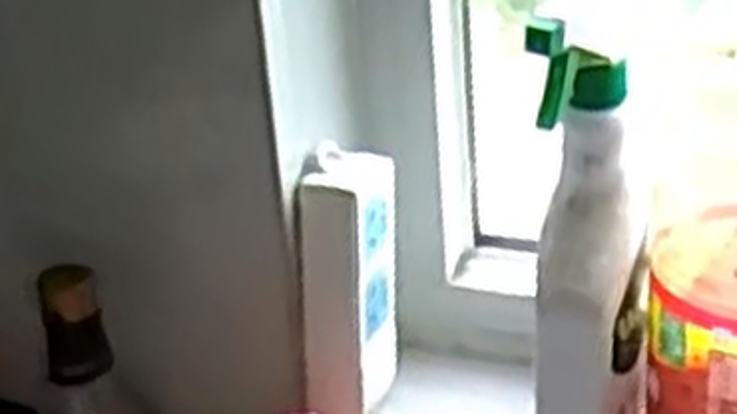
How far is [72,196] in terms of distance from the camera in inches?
37.58

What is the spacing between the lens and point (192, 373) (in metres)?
0.966

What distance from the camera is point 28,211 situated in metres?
0.950

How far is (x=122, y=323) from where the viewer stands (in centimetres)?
96.6

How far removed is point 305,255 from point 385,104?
11.0cm

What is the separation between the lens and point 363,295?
799 mm

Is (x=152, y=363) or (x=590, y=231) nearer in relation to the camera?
(x=590, y=231)

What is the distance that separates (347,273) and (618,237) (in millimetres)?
142

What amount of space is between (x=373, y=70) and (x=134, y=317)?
25.0 cm

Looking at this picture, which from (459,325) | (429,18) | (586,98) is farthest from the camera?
(459,325)

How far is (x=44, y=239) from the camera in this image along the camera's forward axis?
95.7cm

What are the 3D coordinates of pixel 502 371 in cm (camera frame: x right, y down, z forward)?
(8.6, 10.6, 96.5)

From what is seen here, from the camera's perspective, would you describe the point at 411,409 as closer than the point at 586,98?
No

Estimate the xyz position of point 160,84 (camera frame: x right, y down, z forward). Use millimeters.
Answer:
(-128, -76, 934)

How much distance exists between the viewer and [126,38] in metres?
0.935

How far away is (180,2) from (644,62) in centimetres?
33.9

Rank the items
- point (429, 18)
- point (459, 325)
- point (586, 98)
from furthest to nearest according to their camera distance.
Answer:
point (459, 325) → point (429, 18) → point (586, 98)

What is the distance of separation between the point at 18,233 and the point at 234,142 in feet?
0.476

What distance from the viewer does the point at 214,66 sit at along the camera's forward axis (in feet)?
3.107

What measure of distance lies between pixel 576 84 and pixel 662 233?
102 millimetres

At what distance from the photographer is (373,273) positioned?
80.5cm

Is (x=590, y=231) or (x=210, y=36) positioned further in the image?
(x=210, y=36)

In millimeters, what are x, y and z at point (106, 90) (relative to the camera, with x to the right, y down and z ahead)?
(-162, -72, 938)
